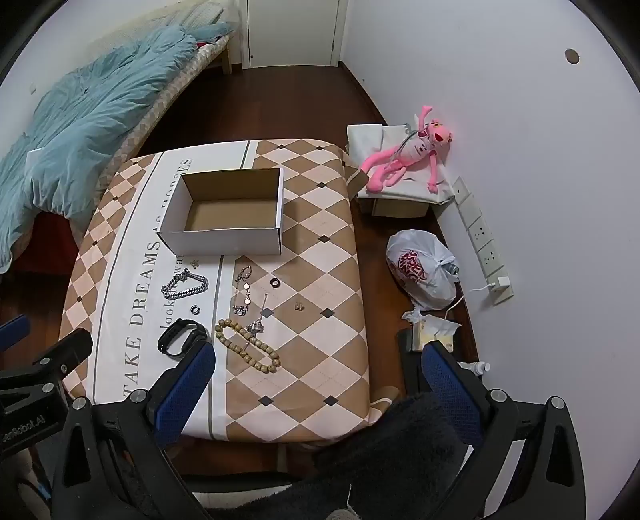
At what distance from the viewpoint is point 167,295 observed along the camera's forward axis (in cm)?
32.6

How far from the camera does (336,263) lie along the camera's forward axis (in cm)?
37.2

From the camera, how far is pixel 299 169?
457 millimetres

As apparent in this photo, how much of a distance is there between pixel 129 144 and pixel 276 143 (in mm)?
511

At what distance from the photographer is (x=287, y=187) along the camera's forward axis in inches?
17.07

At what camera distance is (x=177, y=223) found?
0.350 metres

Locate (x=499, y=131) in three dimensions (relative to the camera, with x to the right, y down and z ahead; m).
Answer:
(0.517, -0.401, 0.472)

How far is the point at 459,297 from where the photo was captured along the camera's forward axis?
786 mm

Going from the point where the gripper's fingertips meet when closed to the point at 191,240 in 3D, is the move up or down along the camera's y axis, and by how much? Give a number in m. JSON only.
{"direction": "up", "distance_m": 0.082}

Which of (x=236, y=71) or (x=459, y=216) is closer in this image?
(x=459, y=216)

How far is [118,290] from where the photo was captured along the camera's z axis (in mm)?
319

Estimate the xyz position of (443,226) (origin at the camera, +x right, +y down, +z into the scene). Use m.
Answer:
(0.488, -0.178, 0.865)

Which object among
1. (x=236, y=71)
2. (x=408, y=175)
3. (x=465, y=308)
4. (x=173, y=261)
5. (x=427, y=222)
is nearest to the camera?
(x=173, y=261)

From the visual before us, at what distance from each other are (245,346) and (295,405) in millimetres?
102

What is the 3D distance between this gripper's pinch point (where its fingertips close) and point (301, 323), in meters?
0.205

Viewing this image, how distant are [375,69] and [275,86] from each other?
31.06 inches

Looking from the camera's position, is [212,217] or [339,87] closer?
[212,217]

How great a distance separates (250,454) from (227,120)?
5.484 ft

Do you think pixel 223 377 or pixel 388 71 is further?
pixel 388 71

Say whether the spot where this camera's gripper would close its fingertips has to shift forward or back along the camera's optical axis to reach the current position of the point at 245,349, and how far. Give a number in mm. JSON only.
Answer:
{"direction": "forward", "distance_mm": 178}

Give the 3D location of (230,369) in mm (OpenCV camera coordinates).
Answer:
(-116, 129, 294)

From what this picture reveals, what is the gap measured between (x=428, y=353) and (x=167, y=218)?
1.206 feet

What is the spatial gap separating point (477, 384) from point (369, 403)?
0.870 ft

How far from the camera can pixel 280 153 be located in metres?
0.475

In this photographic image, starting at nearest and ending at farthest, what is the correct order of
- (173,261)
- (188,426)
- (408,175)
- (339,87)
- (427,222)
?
(188,426) < (173,261) < (408,175) < (427,222) < (339,87)

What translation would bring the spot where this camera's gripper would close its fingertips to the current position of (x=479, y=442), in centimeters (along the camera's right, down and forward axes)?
(4.9, 1.6, -7.9)

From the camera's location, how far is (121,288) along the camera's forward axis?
322 mm
